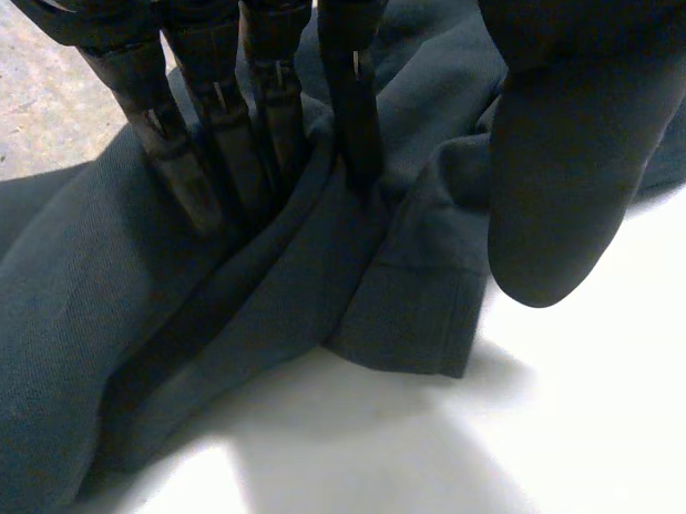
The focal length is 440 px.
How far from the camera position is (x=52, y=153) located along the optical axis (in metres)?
0.575

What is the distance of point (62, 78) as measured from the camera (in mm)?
558

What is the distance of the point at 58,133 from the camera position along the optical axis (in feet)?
1.877

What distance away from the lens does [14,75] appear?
535 millimetres

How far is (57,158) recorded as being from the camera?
0.579m
